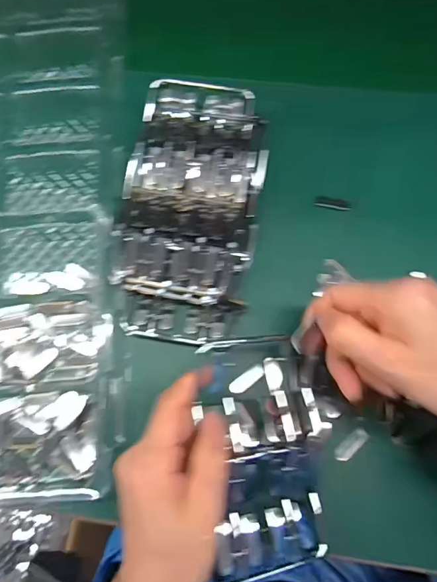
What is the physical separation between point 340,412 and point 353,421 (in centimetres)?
1.1

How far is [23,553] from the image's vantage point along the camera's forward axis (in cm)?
62.0

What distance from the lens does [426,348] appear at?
209mm

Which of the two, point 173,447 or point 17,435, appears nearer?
point 173,447

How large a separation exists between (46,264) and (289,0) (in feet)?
2.872

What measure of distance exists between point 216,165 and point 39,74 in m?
0.216

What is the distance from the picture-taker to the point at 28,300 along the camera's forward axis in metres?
0.307

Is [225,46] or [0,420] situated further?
[225,46]

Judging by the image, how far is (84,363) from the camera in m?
0.305

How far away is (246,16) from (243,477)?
98.3cm

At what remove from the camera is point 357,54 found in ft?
2.737

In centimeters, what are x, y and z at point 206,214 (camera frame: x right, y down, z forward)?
(-1.0, -5.9, 30.1)

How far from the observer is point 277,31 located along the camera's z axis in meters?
0.885

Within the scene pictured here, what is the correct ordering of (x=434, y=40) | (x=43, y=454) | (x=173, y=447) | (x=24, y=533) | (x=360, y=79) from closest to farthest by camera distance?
(x=173, y=447)
(x=43, y=454)
(x=24, y=533)
(x=434, y=40)
(x=360, y=79)

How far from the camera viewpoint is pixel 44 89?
14.15 inches

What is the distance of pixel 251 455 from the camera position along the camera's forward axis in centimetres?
25.5

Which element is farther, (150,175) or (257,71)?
(257,71)

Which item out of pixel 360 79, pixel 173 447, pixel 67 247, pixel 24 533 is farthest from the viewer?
pixel 360 79

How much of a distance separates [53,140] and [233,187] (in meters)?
0.177

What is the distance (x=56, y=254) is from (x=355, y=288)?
234mm

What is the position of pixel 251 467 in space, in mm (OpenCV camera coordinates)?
(20, 112, 258)

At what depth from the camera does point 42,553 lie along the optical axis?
2.038 feet

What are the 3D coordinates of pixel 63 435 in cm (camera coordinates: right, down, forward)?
(-11.6, 10.8, 29.0)
